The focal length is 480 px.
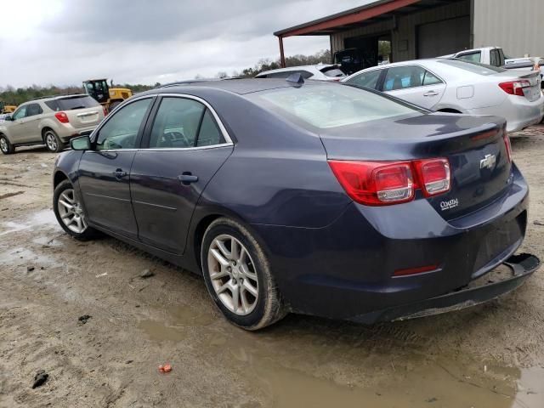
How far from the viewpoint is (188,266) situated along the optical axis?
11.0 feet

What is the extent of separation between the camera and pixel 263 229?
102 inches

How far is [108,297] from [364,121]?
2.34m

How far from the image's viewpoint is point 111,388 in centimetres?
257

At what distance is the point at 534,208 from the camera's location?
4.68 m

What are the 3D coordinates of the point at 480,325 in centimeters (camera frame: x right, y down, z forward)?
(124, 72, 282)

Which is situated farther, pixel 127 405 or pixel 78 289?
pixel 78 289

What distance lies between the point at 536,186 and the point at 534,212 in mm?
1149

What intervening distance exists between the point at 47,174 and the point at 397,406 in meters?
9.78

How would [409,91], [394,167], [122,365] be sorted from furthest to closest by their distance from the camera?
[409,91] → [122,365] → [394,167]

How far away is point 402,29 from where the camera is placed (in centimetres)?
2528

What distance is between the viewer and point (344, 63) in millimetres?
24312

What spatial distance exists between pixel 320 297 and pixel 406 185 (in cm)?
73

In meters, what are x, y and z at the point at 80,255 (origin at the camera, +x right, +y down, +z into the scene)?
(-1.88, 0.51, 4.68)

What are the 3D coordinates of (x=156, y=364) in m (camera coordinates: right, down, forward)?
(-0.67, 0.93, 2.76)

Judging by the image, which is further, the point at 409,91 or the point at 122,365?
the point at 409,91

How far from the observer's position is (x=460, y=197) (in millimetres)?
2402

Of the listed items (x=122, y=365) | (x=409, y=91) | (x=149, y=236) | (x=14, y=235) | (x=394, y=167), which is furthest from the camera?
(x=409, y=91)

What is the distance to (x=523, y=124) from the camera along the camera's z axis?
7.20 m

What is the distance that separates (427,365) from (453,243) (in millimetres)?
708

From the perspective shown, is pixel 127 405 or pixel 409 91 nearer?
pixel 127 405

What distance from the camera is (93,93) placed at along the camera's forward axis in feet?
96.1

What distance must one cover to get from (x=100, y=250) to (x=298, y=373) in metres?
2.91
